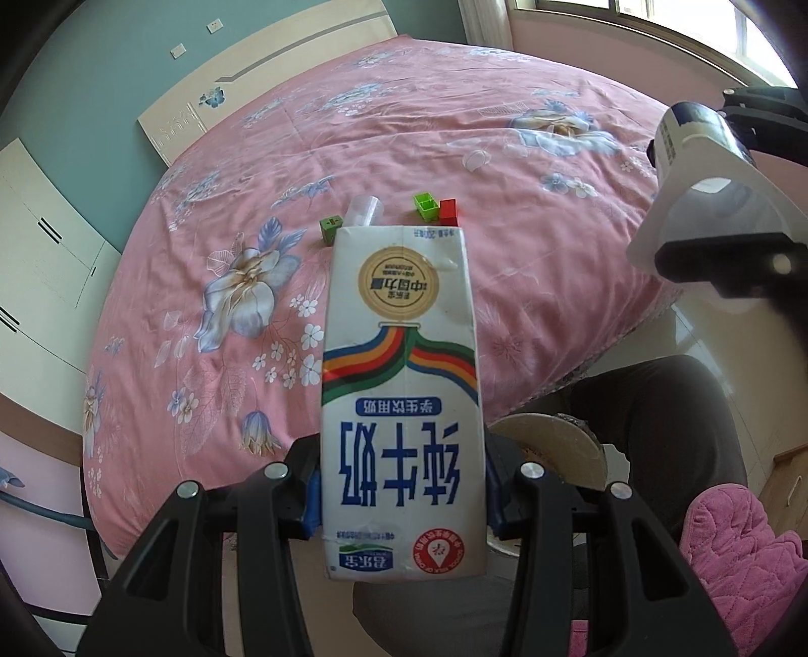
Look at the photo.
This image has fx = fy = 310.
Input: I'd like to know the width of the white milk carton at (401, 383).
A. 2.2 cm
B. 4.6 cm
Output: B
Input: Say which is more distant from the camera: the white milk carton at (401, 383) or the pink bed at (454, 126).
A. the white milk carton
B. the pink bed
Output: B
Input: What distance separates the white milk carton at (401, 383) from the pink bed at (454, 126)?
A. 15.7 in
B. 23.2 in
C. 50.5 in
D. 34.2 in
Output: B
